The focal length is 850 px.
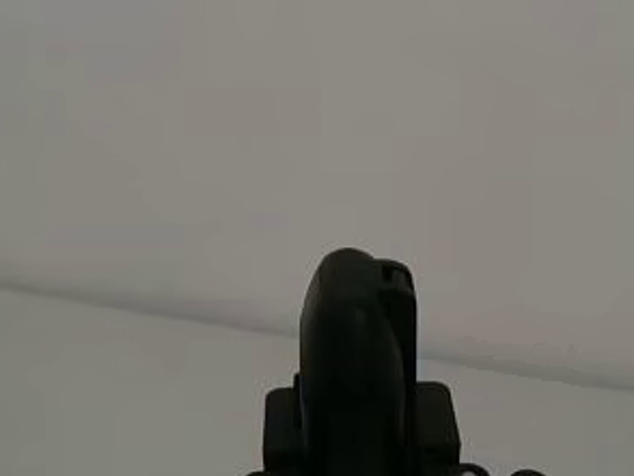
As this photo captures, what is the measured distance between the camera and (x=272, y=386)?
16.66 inches

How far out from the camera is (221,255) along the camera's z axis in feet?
1.65

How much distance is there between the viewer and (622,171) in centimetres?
42.7

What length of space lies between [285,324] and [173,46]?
0.572 feet

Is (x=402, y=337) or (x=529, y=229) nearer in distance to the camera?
(x=402, y=337)

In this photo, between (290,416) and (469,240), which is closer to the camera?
(290,416)

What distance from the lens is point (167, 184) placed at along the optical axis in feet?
1.61

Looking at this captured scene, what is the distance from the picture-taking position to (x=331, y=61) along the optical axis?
1.435ft

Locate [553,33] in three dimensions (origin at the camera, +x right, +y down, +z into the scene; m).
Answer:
(0.114, -0.099, 0.406)

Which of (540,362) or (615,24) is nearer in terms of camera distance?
(615,24)

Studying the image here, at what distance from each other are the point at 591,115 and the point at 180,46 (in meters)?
0.22

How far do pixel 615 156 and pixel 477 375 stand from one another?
13.3 centimetres

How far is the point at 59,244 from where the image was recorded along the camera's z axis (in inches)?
20.85

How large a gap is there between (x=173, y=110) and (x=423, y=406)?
13.46 inches

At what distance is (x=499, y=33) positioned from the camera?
0.41m

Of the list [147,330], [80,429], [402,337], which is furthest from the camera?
[147,330]

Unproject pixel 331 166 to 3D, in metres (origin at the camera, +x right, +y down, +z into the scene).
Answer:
(0.008, -0.039, 0.463)

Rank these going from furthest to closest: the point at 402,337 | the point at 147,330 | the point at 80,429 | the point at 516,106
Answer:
1. the point at 147,330
2. the point at 516,106
3. the point at 80,429
4. the point at 402,337

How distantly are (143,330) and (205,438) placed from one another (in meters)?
0.10

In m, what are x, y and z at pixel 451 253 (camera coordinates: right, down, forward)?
(0.074, 0.008, 0.468)

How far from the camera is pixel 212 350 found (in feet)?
1.48

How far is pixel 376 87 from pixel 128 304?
21.4 cm

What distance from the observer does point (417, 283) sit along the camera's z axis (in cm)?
47.9
